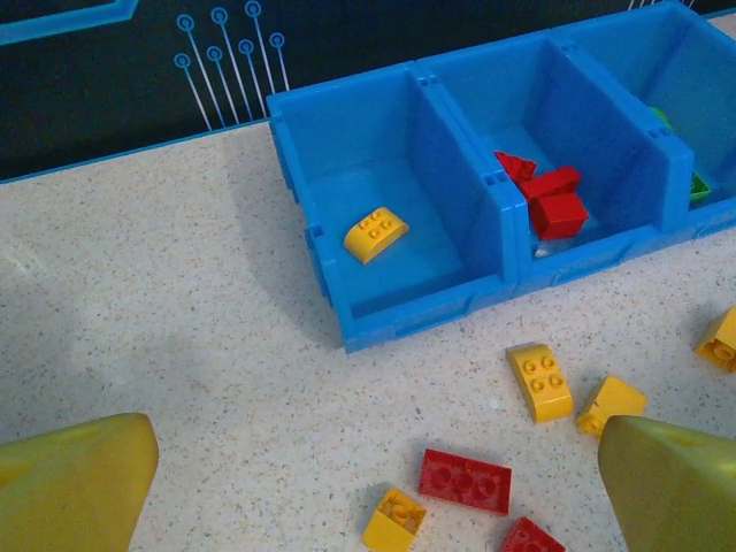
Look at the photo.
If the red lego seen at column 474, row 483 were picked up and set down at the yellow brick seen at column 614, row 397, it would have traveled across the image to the right.
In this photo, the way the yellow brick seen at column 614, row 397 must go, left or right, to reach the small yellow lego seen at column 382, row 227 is left.
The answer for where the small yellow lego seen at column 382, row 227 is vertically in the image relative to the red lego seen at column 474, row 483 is up.
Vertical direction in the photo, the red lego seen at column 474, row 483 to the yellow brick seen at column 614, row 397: up.
